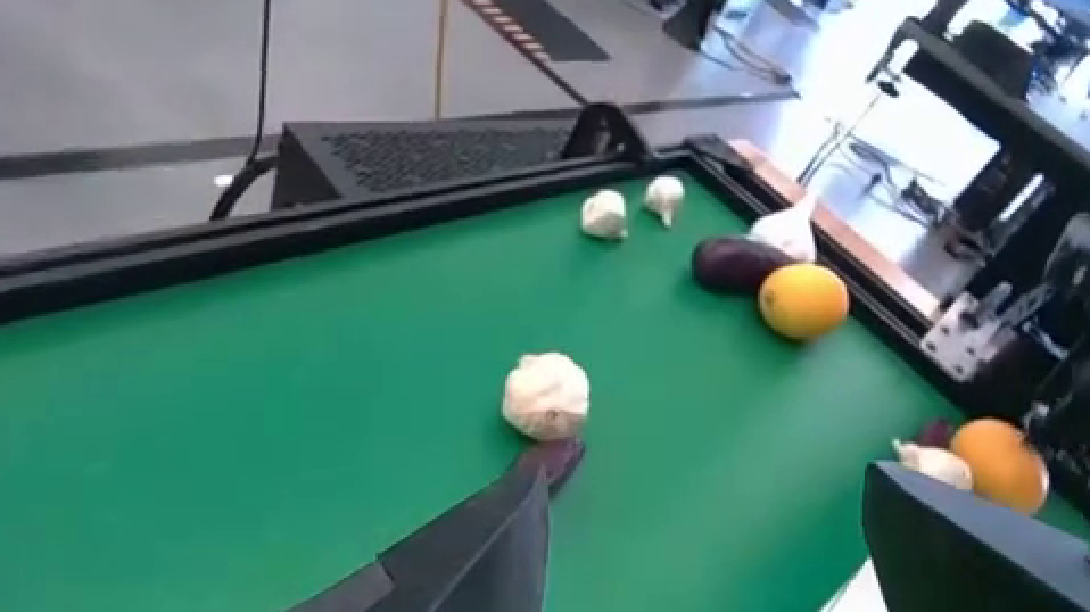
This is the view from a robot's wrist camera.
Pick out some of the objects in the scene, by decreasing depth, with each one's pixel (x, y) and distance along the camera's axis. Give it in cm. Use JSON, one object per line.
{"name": "white garlic bulb", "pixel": [788, 230], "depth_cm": 64.1}
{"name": "white garlic bulb", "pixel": [663, 196], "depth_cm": 61.6}
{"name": "purple eggplant", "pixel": [722, 265], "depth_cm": 58.2}
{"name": "orange fruit", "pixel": [797, 301], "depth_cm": 56.7}
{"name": "white garlic bulb", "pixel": [601, 214], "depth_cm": 55.1}
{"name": "white garlic bulb", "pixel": [547, 397], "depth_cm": 37.5}

